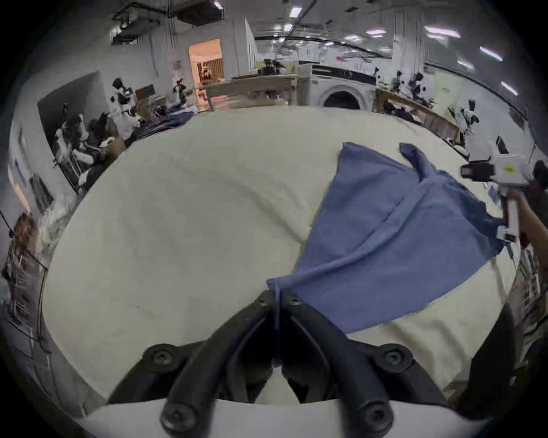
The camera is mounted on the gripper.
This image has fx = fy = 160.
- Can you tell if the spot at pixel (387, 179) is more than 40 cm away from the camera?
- nope
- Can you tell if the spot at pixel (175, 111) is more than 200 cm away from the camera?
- yep
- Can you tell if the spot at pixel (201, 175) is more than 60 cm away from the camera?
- nope
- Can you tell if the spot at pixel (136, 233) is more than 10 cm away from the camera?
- yep
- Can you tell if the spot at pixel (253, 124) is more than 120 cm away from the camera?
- nope
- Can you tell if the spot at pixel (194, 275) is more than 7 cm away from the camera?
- yep
